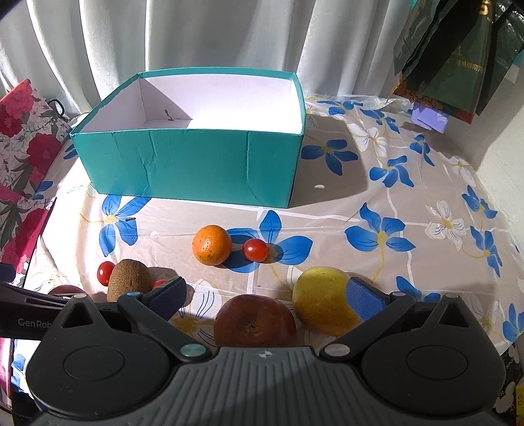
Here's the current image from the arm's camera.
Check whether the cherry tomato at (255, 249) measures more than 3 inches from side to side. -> No.
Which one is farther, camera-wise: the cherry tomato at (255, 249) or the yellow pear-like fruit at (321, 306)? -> The cherry tomato.
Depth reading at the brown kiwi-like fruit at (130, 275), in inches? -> 7.9 inches.
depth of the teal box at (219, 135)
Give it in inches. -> 8.8 inches.
